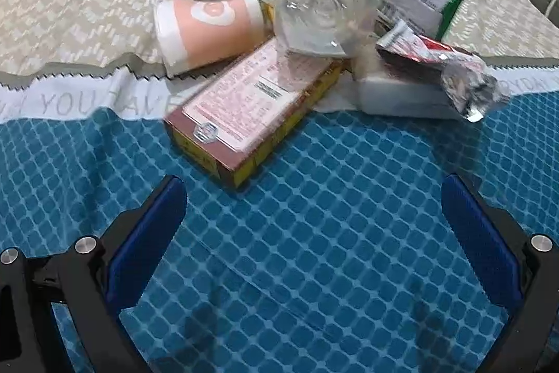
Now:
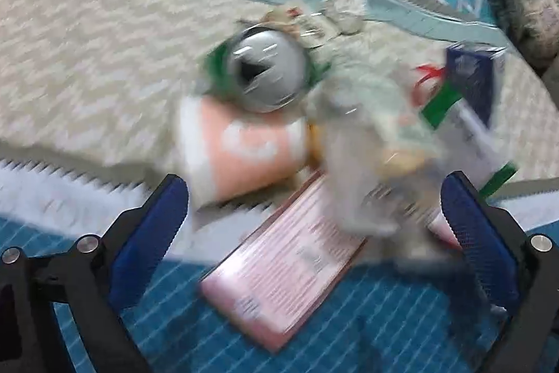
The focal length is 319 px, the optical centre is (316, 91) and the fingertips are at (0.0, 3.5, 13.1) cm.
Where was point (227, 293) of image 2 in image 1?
[186, 123]
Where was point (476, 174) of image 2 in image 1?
[425, 17]
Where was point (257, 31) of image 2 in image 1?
out of view
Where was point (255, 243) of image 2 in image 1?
[214, 83]
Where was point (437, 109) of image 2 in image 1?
out of view
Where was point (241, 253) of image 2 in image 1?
[202, 91]
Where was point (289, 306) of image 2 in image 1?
[244, 129]
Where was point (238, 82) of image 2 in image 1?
out of view
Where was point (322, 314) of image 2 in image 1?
[288, 152]
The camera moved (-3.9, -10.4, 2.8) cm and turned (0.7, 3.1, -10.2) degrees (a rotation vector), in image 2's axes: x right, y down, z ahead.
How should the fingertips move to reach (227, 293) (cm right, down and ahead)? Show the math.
Same point in image 1: (186, 123)
Lens distortion: too large to triangulate
Depth ~ 14.4 cm
Right of the camera ~ -4.8 cm
Down from the camera ~ 11.0 cm
Offset = (right, down, depth) - fingertips = (-4.8, 11.0, 14.4) - (0.0, 3.5, 13.1) = (-4.8, 7.5, 1.3) cm
Between the fingers? no
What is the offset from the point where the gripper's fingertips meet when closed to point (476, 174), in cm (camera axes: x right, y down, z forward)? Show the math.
Same point in image 1: (425, 17)
Lens distortion: too large to triangulate
Depth ~ 21.7 cm
Right of the camera ~ 12.3 cm
Down from the camera ~ 6.3 cm
Offset = (right, down, depth) - fingertips = (12.3, 6.3, 21.7) - (0.0, 3.5, 13.1) = (12.3, 2.8, 8.6) cm
Between the fingers? no
